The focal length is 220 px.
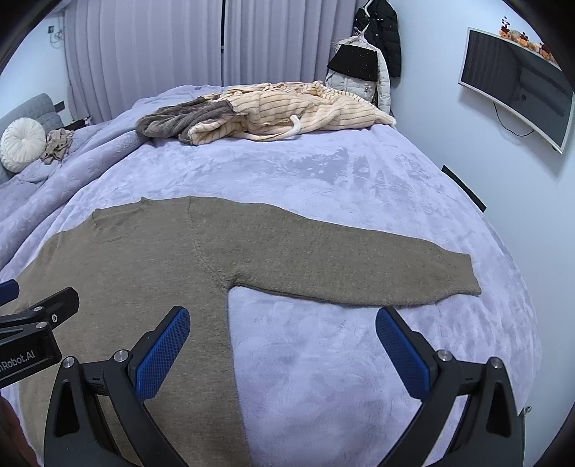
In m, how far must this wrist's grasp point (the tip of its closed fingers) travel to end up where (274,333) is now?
0.107

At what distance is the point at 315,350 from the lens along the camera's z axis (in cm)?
20.8

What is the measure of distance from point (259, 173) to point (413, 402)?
431mm

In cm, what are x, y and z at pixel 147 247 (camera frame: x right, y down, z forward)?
(-20.5, 0.3, 29.5)

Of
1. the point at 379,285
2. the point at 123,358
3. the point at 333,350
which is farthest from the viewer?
the point at 379,285

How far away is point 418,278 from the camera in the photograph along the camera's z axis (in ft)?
0.841

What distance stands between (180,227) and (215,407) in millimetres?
256

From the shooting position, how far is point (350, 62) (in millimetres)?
1164

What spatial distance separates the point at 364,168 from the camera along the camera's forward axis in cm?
43.5

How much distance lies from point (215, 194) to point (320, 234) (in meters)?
0.195

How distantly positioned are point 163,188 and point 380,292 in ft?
1.383

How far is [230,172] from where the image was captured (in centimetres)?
40.2

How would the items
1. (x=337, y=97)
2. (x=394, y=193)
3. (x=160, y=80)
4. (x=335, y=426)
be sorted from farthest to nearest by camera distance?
(x=160, y=80)
(x=337, y=97)
(x=394, y=193)
(x=335, y=426)

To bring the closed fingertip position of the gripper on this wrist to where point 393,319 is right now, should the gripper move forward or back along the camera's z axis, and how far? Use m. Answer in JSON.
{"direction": "back", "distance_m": 0.042}

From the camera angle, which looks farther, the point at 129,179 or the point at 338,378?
the point at 129,179

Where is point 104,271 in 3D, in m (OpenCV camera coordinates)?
(-0.278, 0.041, 0.262)

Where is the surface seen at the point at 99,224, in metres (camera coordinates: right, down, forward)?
(-0.351, -0.040, 0.318)

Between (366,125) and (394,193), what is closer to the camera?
(394,193)

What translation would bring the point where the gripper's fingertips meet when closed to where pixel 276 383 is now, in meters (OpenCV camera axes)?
(-0.006, 0.096, 0.054)

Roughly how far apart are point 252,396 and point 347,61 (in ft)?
6.216

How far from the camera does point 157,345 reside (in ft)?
0.233

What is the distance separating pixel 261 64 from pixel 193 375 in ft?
6.015

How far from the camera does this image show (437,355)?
60 mm

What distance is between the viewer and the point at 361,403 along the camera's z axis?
0.165m

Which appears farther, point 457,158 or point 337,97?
point 457,158

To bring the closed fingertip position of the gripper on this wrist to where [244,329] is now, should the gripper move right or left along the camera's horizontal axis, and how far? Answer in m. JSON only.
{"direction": "left", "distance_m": 0.040}

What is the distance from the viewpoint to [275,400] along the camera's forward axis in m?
0.171
